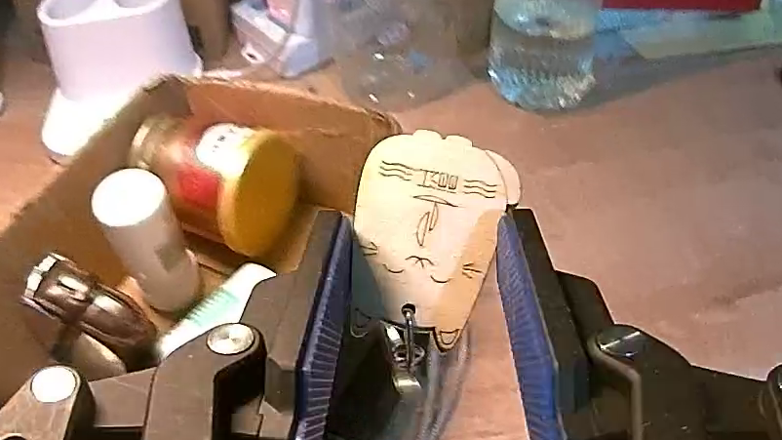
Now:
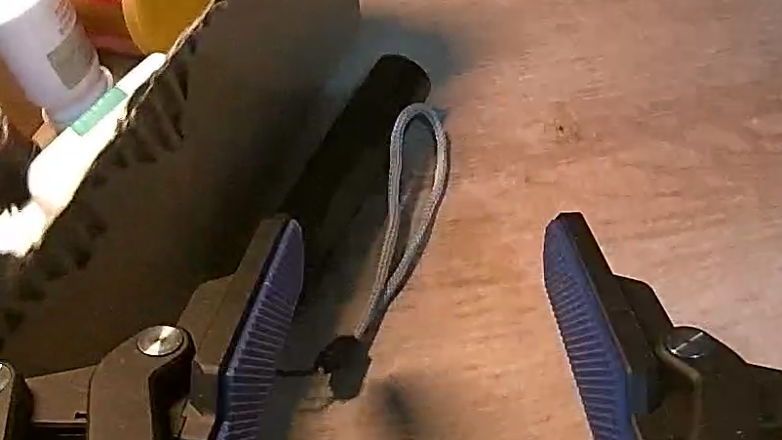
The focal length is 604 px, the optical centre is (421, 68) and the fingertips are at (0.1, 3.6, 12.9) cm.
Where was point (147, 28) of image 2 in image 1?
[240, 236]
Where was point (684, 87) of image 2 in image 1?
[641, 289]
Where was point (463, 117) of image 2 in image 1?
[478, 309]
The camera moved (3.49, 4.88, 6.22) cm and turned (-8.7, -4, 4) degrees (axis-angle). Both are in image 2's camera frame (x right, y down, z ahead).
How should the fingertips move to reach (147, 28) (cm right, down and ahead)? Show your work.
Match in image 1: (240, 236)
Lens distortion: significant, but it mostly cancels in the depth
With the camera's turn undone = (240, 236) rotated by (8.7, 4, -4) degrees = (298, 149)
Parallax in x = 298 - 147 = 151 px
Pixels from centre = 298 - 421 = -123 px
Depth = (focal length × move right - pixels from centre × move ahead) / parallax = (604 × 3.49 - (-123) × 6.22) / 151 = (2107.96 - (-765.06)) / 151 = 2873.02 / 151 = 19.0 cm
Right of the camera ≈ -9.4 cm
Down from the camera ≈ -1.4 cm
From the fingertips = (right, down, depth) - fingertips = (-9.4, -1.4, 19.0) - (0.1, 3.6, 12.9) = (-9.5, -5.0, 6.1) cm
Between the fingers? no
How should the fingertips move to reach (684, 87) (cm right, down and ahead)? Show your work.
Match in image 1: (641, 289)
Lens distortion: too large to triangulate
Depth by eye ≈ 19.7 cm
Right of the camera ≈ 9.2 cm
Down from the camera ≈ 0.7 cm
From the fingertips = (right, down, depth) - fingertips = (9.2, 0.7, 19.7) - (0.1, 3.6, 12.9) = (9.1, -2.9, 6.8) cm
Between the fingers? no
